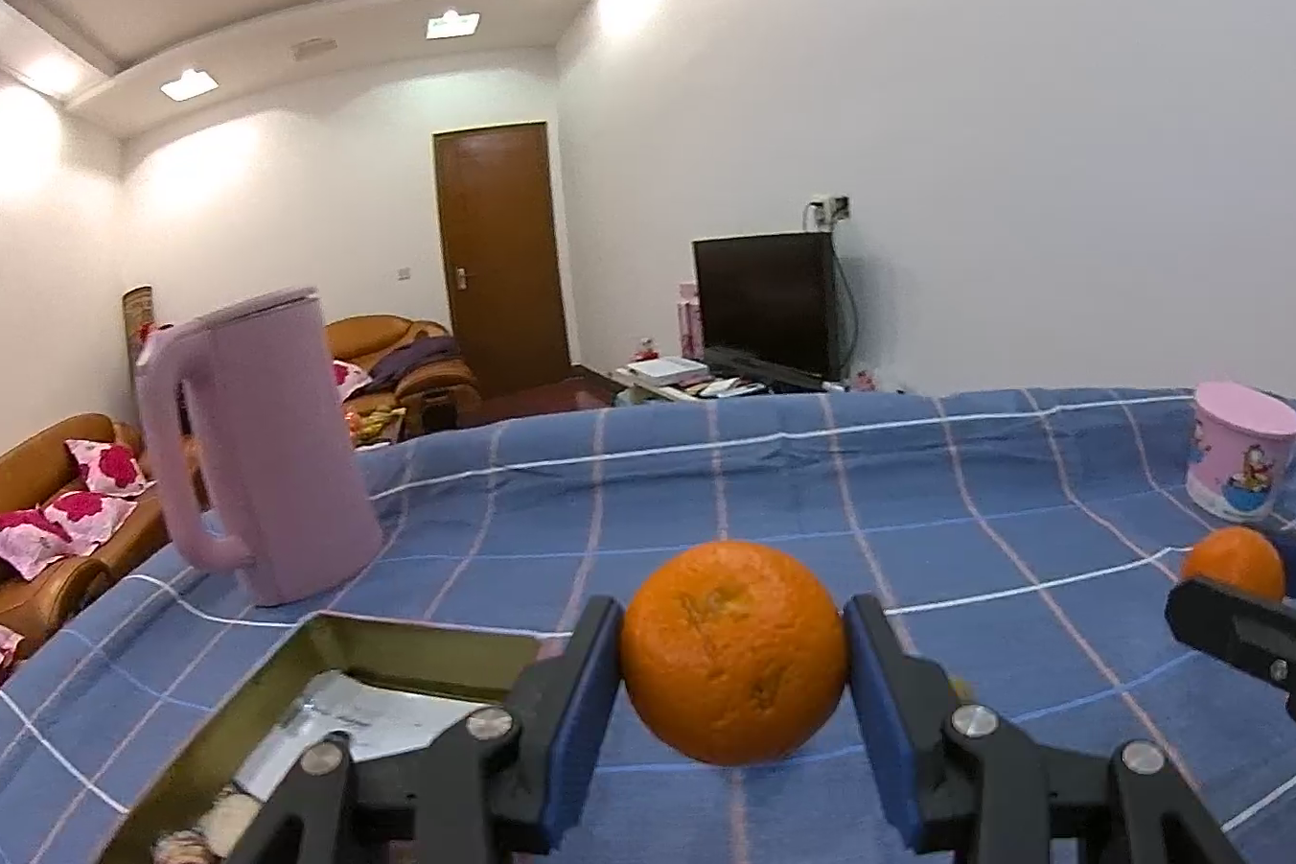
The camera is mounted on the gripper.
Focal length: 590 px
- gripper aperture needed for the orange located at (729, 635) (mm)?
- 42 mm.
